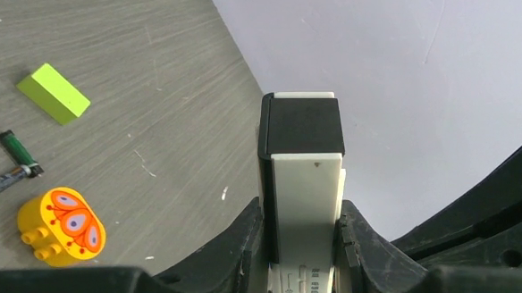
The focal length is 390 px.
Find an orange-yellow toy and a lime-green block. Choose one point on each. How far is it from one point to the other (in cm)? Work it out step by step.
Orange-yellow toy: pixel (60, 226), depth ≈ 29.9 cm
Lime-green block: pixel (49, 90), depth ≈ 33.6 cm
Difference across the image ≈ 11.7 cm
Depth difference = 33.6 - 29.9 = 3.7 cm
Distance = √(difference across the image² + depth difference²) = √(11.7² + 3.7²) = 12.3 cm
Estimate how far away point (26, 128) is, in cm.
33.2
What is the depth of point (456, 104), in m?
0.741
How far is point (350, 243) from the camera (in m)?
0.096
